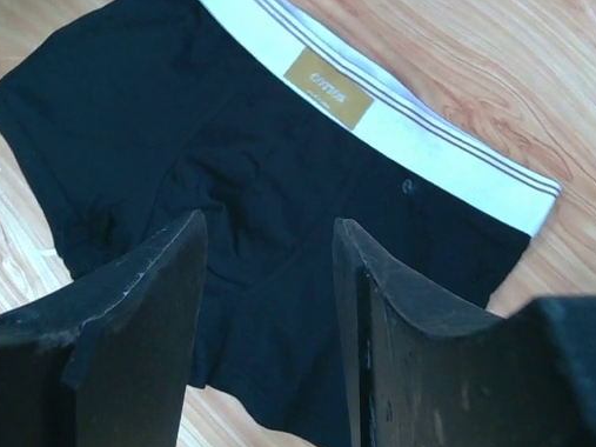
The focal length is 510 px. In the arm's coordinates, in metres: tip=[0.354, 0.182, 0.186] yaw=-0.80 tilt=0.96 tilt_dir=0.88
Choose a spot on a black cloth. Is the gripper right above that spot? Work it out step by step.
Black cloth: at (155, 129)
Going straight down, the gripper lands at: (323, 213)
Error right in the image ≈ -0.113 m
Error up in the image ≈ 0.056 m
Image right, in the arm's axes = (cos(yaw), sin(yaw)) = (cos(-0.80), sin(-0.80)) = (0.697, -0.717)
Image up, in the arm's axes = (-sin(yaw), cos(yaw)) = (0.717, 0.697)
Move = error right × image right + error up × image up = -0.113 × (0.697, -0.717) + 0.056 × (0.717, 0.697) = (-0.039, 0.120) m
Target = tip + move = (0.354, 0.182) + (-0.039, 0.120) = (0.315, 0.302) m
Distance to move = √((-0.039)² + 0.120²) = 0.126 m
Lined up (within 0.02 m)? 0.126 ≥ 0.02, so no
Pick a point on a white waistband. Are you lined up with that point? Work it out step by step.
White waistband: at (269, 26)
Going straight down, the gripper lands at: (323, 213)
Error right in the image ≈ -0.033 m
Error up in the image ≈ 0.120 m
Image right, in the arm's axes = (cos(yaw), sin(yaw)) = (cos(-0.80), sin(-0.80)) = (0.697, -0.717)
Image up, in the arm's axes = (-sin(yaw), cos(yaw)) = (0.717, 0.697)
Move = error right × image right + error up × image up = -0.033 × (0.697, -0.717) + 0.120 × (0.717, 0.697) = (0.063, 0.107) m
Target = tip + move = (0.354, 0.182) + (0.063, 0.107) = (0.417, 0.289) m
Distance to move = √(0.063² + 0.107²) = 0.124 m
Lined up (within 0.02 m)? 0.124 ≥ 0.02, so no
